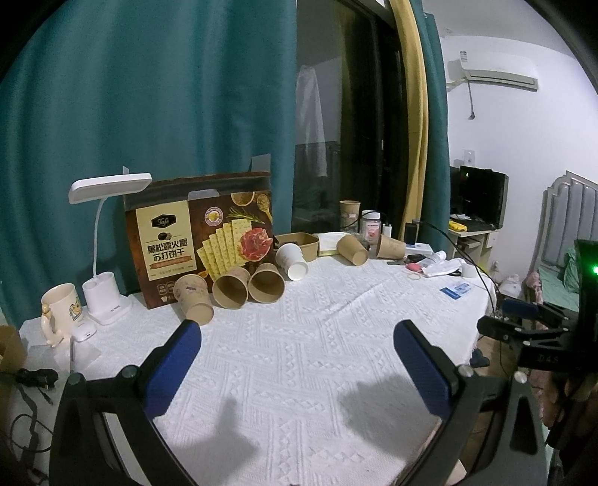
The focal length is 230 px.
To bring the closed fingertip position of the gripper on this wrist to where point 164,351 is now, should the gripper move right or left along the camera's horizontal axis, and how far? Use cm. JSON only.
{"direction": "left", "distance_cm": 5.4}

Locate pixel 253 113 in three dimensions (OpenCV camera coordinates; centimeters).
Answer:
(-11.2, -38.1, 52.3)

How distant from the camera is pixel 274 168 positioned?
603 mm

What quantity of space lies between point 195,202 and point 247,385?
0.35m

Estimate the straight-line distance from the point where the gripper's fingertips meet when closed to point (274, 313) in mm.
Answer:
320

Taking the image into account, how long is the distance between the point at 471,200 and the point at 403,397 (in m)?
1.90

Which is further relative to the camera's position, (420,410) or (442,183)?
(442,183)

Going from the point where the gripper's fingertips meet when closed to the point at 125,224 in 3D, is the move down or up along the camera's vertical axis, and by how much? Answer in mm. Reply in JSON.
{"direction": "up", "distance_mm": 110}

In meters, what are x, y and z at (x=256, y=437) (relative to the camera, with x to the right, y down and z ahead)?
(-0.045, 0.207, 0.198)

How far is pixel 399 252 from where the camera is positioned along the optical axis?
64.9cm

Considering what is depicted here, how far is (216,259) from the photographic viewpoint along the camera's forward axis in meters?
0.49

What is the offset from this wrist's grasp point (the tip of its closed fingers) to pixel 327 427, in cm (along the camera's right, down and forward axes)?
(3.7, 16.7, 8.1)

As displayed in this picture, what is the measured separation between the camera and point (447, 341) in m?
0.33

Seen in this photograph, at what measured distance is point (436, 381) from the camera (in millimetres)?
64

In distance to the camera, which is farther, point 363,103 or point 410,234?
point 363,103

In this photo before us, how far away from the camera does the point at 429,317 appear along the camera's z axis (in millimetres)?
397

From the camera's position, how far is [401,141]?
41.48 inches

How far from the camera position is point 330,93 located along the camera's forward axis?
1.26 m

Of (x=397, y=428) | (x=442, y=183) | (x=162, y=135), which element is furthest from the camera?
(x=442, y=183)

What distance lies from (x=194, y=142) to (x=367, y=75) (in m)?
1.20

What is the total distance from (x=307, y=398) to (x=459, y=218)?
1.65m

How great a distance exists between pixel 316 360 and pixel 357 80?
1.51 m

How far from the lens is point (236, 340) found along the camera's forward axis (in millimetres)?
364

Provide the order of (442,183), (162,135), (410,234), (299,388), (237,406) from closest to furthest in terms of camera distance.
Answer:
(237,406) → (299,388) → (162,135) → (410,234) → (442,183)

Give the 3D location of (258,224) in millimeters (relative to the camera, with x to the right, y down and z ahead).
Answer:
(-89, -72, 531)

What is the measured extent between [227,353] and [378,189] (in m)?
1.18

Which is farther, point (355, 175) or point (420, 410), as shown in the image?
point (355, 175)
